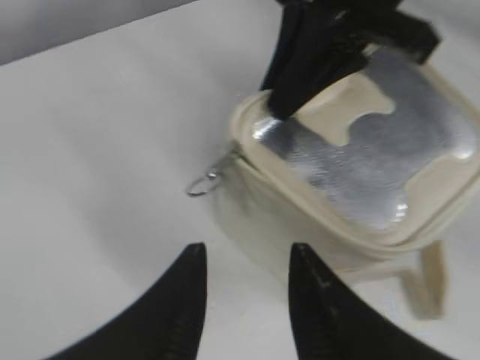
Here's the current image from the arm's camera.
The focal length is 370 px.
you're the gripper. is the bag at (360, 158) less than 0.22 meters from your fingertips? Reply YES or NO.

YES

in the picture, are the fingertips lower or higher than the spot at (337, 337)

higher

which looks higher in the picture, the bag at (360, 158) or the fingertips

the bag at (360, 158)

